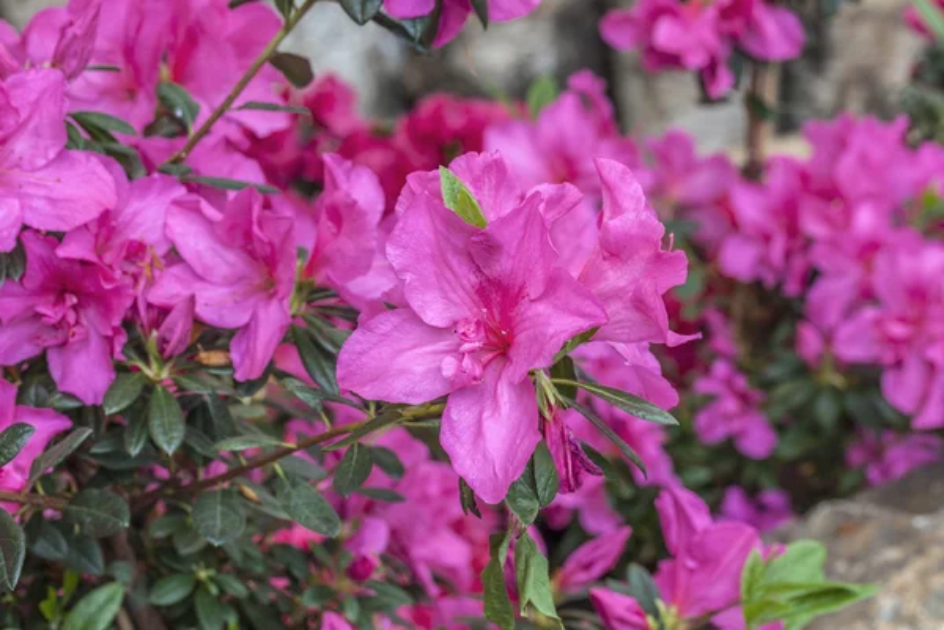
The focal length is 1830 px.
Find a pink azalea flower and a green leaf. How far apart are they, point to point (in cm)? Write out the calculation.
Pink azalea flower: pixel (471, 323), depth ≈ 40.3 cm
Green leaf: pixel (623, 402), depth ≈ 40.8 cm
Gap in the image plane ≈ 3.8 cm
Depth gap = 40.8 - 40.3 = 0.5 cm
Distance = sqrt(gap in the image plane^2 + depth gap^2) = sqrt(3.8^2 + 0.5^2) = 3.8 cm
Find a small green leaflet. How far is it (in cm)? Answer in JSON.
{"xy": [460, 199], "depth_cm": 39.8}
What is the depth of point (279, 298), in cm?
47.0
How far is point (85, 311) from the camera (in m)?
0.47
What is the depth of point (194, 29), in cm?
52.1
